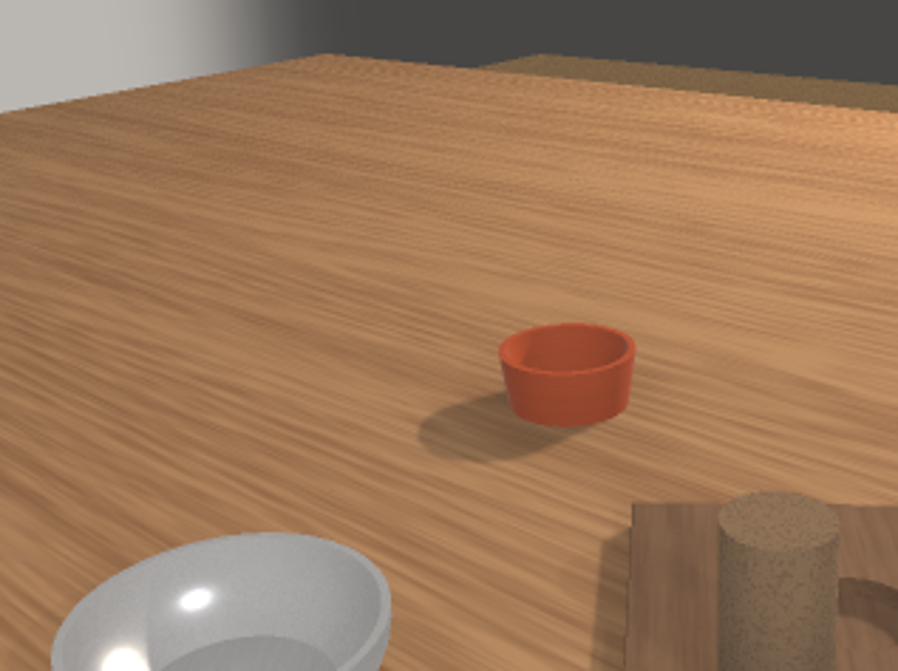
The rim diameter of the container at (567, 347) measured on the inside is 5.5 cm.
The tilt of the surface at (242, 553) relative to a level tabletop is 79 deg.
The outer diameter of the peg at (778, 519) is 3.2 cm.
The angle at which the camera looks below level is 21 deg.
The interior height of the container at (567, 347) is 2.2 cm.
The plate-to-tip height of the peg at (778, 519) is 5.3 cm.
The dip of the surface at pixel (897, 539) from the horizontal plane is 0 deg.
